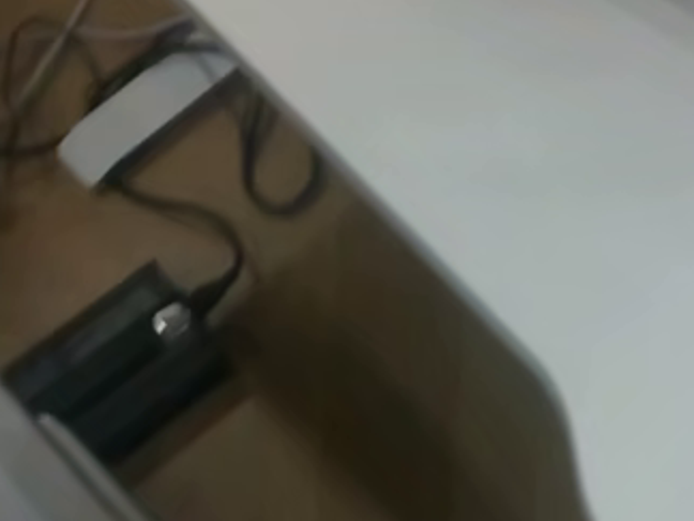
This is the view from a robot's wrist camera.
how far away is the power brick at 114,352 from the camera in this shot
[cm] Roughly 124.2 centimeters
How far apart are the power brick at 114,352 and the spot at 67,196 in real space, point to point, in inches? Roughly 9.2 inches
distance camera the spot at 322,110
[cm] Roughly 46.2 centimeters
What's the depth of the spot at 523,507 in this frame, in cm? Roughly 120.4 centimeters
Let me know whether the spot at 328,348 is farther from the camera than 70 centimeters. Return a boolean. True
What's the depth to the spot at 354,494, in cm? Roughly 123.5 centimeters
